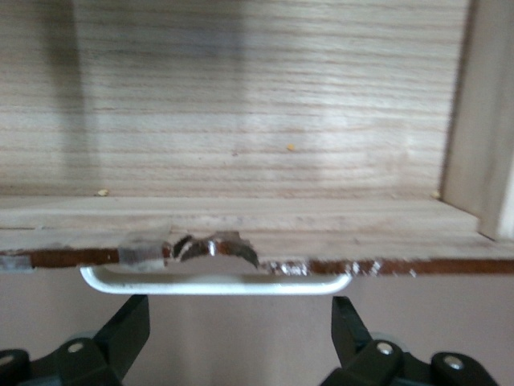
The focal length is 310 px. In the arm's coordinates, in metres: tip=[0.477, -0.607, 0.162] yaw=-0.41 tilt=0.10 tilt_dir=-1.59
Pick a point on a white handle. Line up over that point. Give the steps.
White handle: at (109, 281)
Spot straight below the gripper: (241, 287)
Error right in the image ≈ -0.071 m
Error up in the image ≈ 0.015 m
Image right, in the arm's axes = (cos(yaw), sin(yaw)) = (cos(-0.41), sin(-0.41)) = (0.917, -0.399)
Image up, in the arm's axes = (-sin(yaw), cos(yaw)) = (0.399, 0.917)
Move = error right × image right + error up × image up = -0.071 × (0.917, -0.399) + 0.015 × (0.399, 0.917) = (-0.059, 0.042) m
Goal = tip + move = (0.477, -0.607) + (-0.059, 0.042) = (0.418, -0.565) m
Distance to move = √((-0.059)² + 0.042²) = 0.072 m
Already lined up (within 0.02 m)? 0.072 ≥ 0.02, so no
